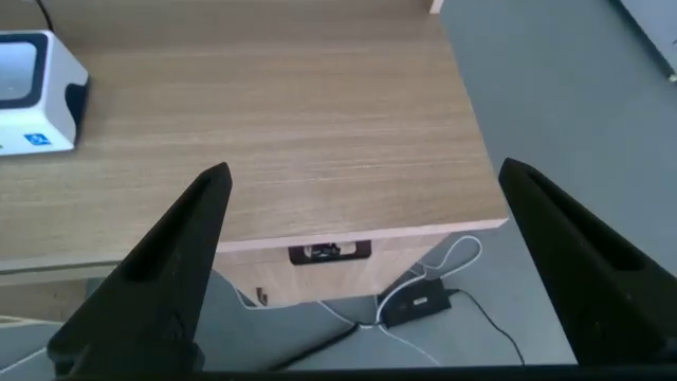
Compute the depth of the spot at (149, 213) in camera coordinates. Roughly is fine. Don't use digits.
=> Thirty-six centimetres
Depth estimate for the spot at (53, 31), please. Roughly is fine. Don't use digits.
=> Forty-four centimetres
